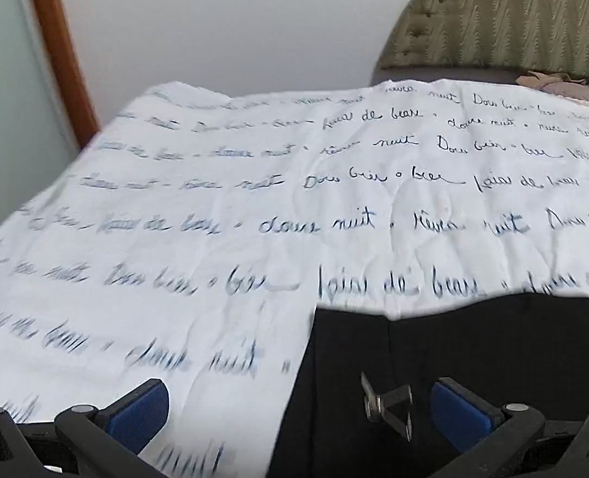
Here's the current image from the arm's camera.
Check if the point at (142, 222) is closer to camera than the point at (59, 13).
yes
As seen in the photo, which lies farther from the camera: the point at (184, 401) or the point at (473, 3)?
the point at (473, 3)
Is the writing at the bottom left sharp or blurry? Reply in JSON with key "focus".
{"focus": "blurry"}
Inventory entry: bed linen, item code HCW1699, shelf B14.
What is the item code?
The item code is HCW1699.
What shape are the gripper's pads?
Rounded, elongated ovals
camera distance: the little metal clasp near (385, 405) less than the point at (330, 70)?
yes
Out of the black pants near (550, 385) and the point at (478, 247), which is closer in?
the black pants near (550, 385)
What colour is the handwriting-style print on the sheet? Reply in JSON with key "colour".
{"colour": "blue"}
